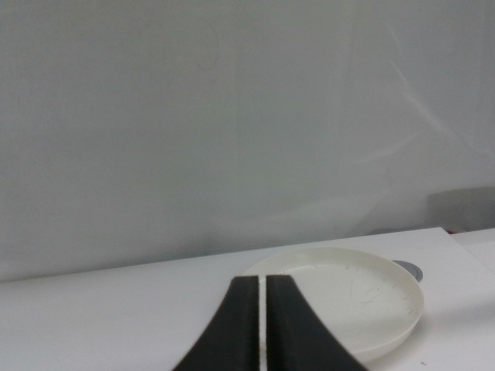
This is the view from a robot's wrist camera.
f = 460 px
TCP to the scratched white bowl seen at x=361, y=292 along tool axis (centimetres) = 32.3
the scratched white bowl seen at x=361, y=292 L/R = right
